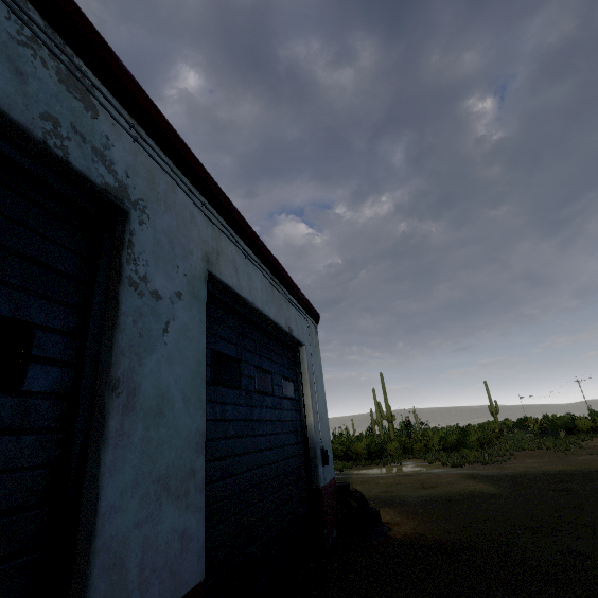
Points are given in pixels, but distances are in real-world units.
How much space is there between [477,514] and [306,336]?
207 inches

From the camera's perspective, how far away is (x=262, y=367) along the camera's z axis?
4593 mm

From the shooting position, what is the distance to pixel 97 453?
1759mm

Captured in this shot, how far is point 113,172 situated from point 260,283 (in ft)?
8.58

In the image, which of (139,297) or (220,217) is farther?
(220,217)

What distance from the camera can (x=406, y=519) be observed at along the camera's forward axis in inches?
290

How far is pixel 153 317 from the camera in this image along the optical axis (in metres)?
2.31

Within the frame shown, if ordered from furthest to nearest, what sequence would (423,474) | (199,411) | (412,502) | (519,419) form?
(519,419) > (423,474) > (412,502) > (199,411)

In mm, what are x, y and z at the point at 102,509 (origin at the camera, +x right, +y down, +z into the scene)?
(-985, 1046, 1675)

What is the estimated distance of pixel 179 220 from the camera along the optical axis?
114 inches

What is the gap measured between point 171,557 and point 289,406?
342 centimetres

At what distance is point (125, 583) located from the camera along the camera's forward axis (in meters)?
1.73

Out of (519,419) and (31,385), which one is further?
(519,419)

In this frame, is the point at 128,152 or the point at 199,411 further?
the point at 199,411

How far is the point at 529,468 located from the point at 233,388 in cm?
1625

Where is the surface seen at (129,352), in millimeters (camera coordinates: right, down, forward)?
(-1039, 324, 2042)

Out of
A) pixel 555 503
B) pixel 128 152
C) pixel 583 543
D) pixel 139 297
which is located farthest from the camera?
pixel 555 503

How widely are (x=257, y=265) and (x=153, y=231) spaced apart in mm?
2212

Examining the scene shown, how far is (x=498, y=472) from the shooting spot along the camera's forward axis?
1399 centimetres

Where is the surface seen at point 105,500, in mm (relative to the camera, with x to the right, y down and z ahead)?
(-984, 1019, 1701)

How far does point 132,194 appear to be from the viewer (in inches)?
91.6

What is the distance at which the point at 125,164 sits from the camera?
232 centimetres

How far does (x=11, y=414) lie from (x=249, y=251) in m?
3.24
